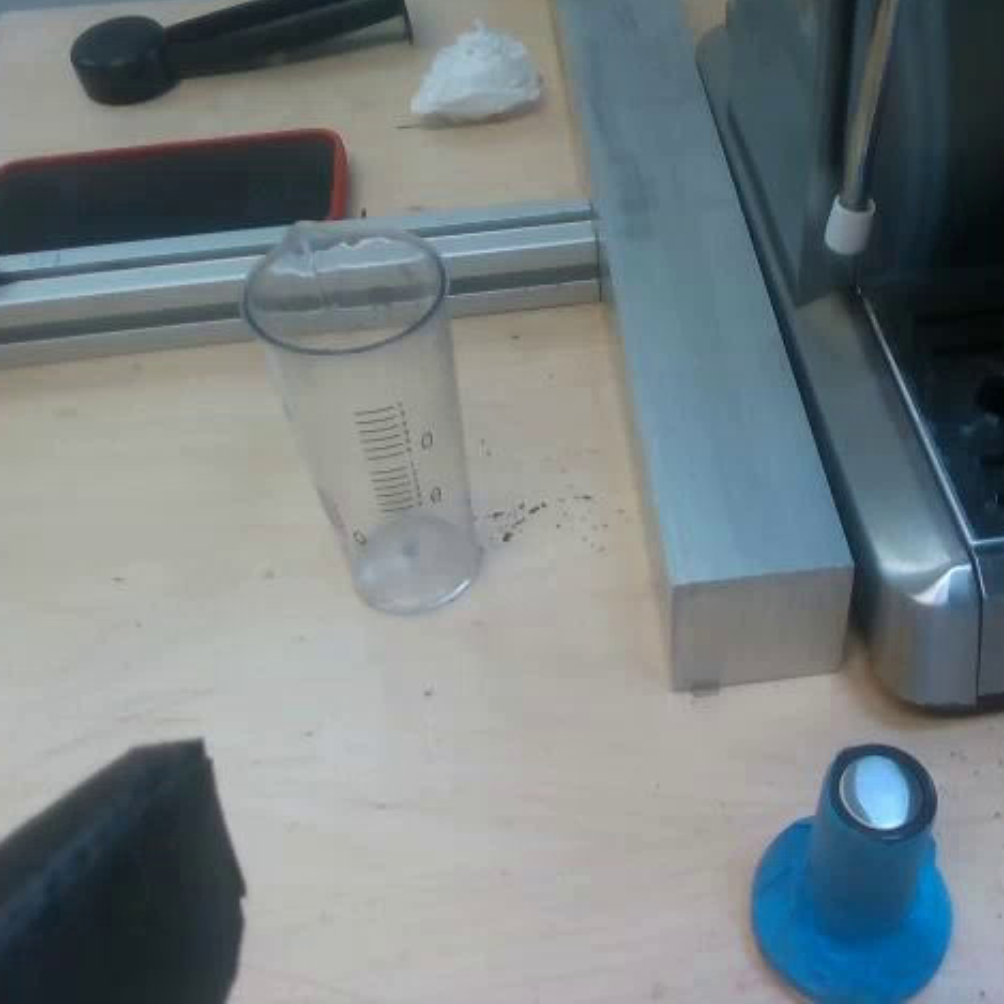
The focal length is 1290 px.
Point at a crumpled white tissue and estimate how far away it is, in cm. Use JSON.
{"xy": [476, 73], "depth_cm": 57.7}
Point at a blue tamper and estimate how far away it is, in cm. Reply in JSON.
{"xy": [855, 876], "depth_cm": 29.4}
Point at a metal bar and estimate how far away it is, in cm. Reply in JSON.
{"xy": [701, 341], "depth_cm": 41.4}
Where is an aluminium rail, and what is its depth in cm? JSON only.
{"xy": [133, 292], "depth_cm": 47.3}
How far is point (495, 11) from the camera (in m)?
0.657
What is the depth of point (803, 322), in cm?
41.7
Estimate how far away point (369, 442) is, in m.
0.345
